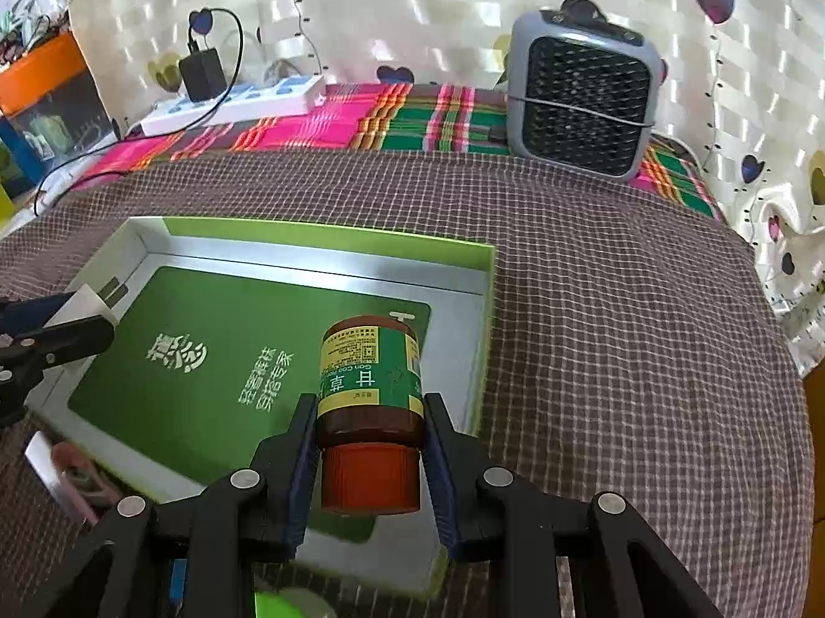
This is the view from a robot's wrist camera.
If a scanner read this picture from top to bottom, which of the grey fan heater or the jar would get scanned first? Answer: the grey fan heater
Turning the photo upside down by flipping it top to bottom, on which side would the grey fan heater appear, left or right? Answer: right
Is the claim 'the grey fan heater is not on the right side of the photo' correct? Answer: no
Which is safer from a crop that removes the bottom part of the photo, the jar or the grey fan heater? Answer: the grey fan heater
